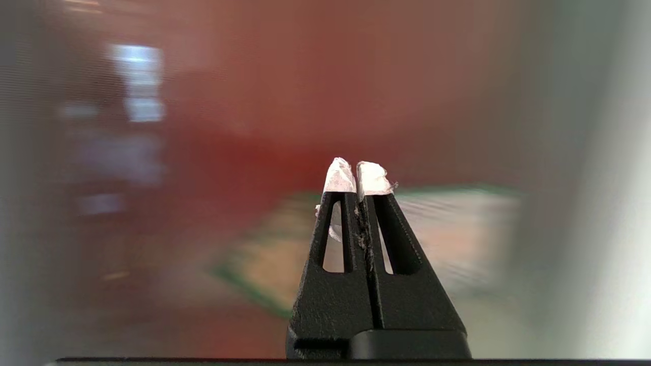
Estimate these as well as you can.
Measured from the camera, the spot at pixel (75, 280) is 26 cm away.
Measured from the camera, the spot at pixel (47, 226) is 25 cm away.
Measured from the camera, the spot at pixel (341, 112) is 27 cm away.
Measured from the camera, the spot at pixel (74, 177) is 25 cm away.
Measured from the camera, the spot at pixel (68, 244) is 26 cm away.
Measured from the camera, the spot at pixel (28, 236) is 25 cm away.
